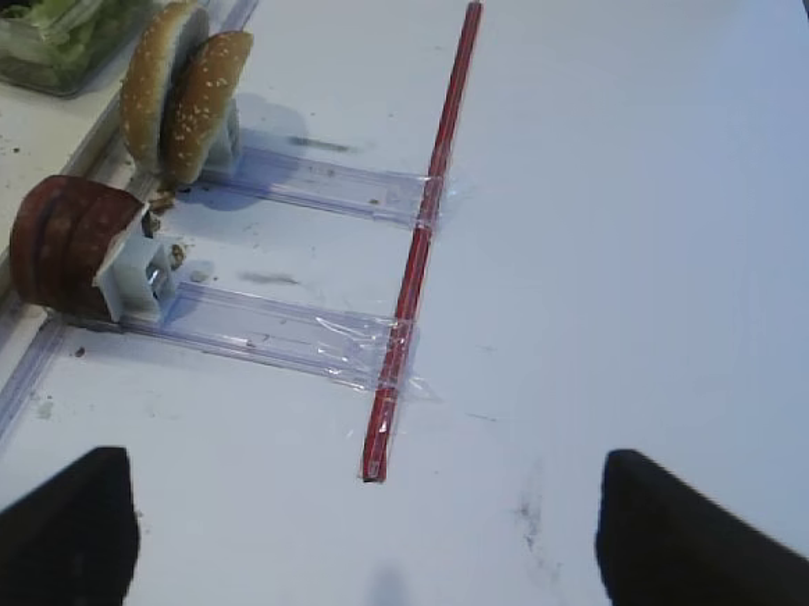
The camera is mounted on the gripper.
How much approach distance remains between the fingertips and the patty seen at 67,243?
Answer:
roughly 18.7 cm
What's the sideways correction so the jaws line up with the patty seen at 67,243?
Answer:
left 12.9 cm
